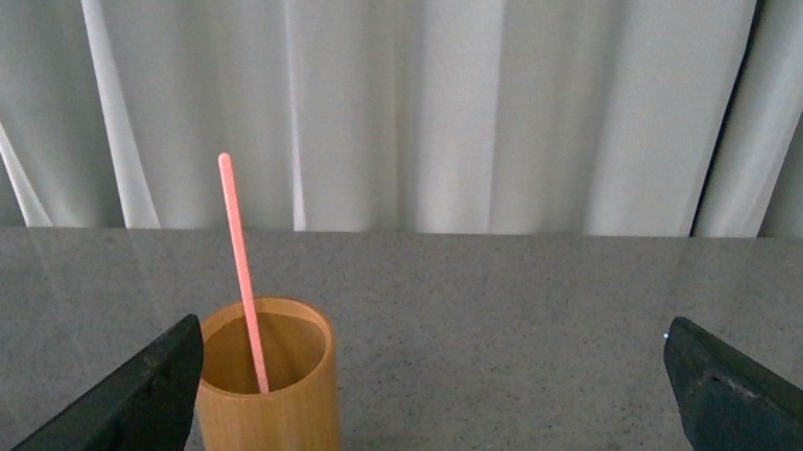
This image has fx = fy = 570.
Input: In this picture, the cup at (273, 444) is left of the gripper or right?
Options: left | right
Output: left
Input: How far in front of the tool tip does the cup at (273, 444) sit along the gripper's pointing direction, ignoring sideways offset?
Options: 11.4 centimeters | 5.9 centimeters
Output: 11.4 centimeters
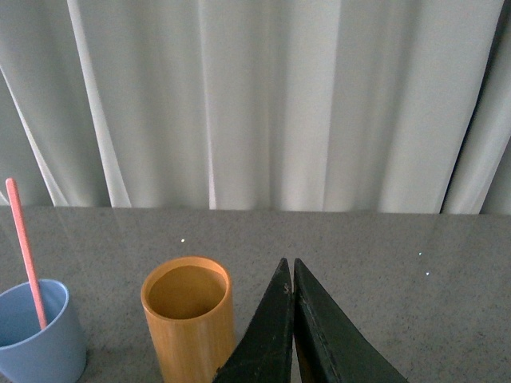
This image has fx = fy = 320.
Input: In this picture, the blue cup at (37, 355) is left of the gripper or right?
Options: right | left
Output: left
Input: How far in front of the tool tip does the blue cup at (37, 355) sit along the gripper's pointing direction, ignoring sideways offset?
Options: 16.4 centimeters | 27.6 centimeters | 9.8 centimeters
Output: 9.8 centimeters
